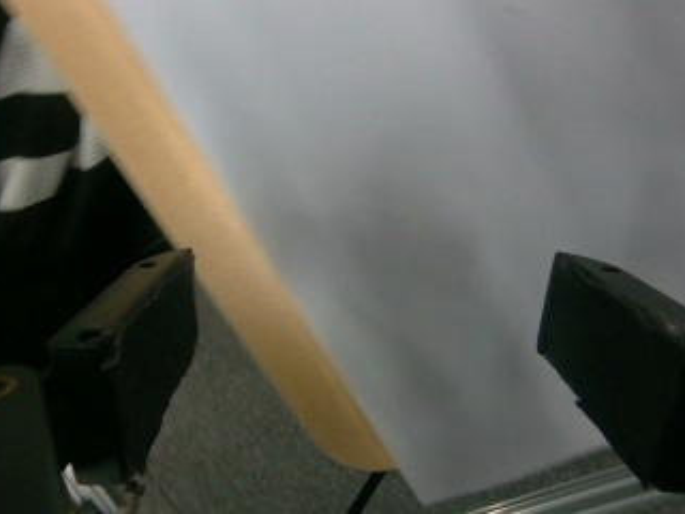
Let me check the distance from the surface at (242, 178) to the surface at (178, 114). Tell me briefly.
A string stretched from the surface at (242, 178) to the surface at (178, 114) would measure 2.6 cm.
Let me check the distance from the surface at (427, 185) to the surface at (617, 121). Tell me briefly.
A string stretched from the surface at (427, 185) to the surface at (617, 121) would measure 4.9 cm.
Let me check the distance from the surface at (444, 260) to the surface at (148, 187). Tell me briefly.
A string stretched from the surface at (444, 260) to the surface at (148, 187) would measure 10.1 cm.
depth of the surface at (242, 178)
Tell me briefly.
The z-distance from the camera to the surface at (242, 178) is 13.4 cm.
